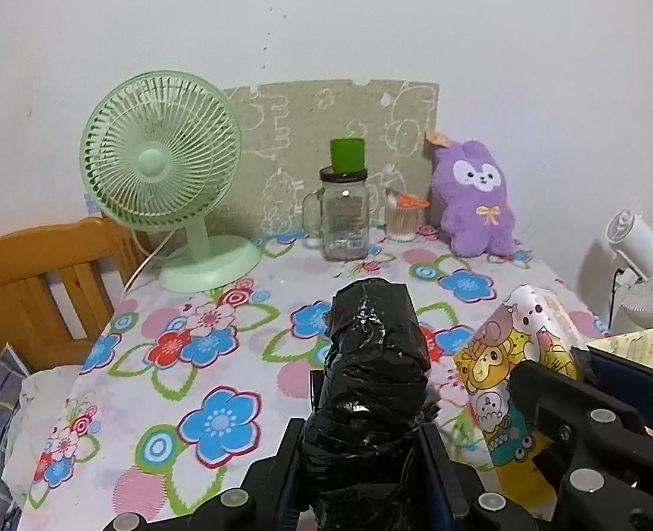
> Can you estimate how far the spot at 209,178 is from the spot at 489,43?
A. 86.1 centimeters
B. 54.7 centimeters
B
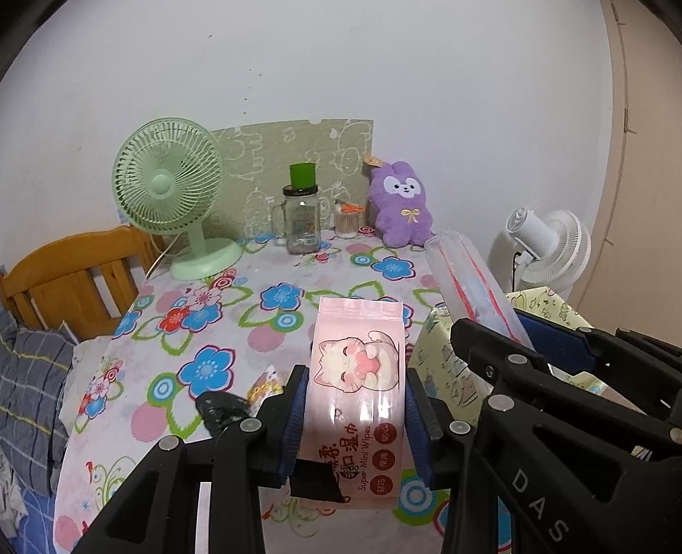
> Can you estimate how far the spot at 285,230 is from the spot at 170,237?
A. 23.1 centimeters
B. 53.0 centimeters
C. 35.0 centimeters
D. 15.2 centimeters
C
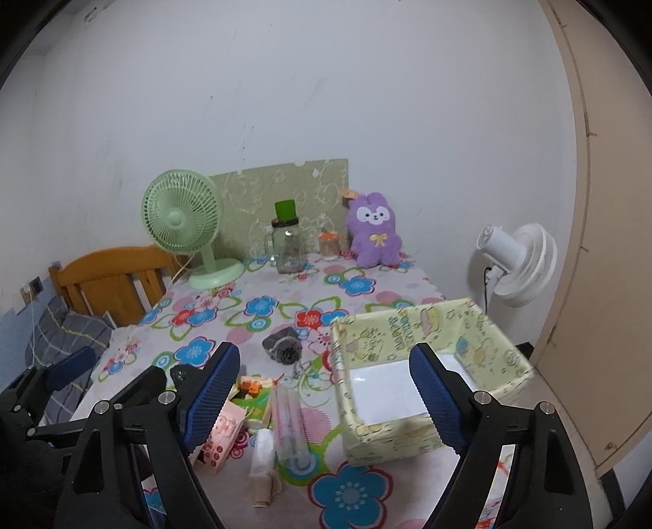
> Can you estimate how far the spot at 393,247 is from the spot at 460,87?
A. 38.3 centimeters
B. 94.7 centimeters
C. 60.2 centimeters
C
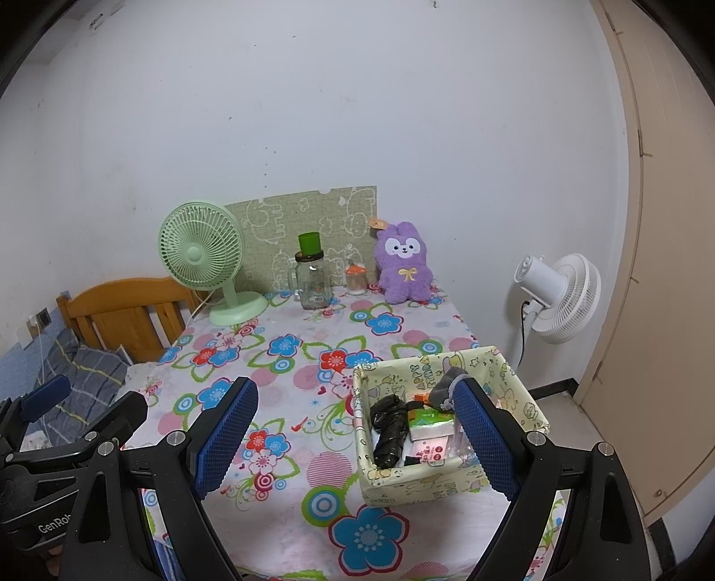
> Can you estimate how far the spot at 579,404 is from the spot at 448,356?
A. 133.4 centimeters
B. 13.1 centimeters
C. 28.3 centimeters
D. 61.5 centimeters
A
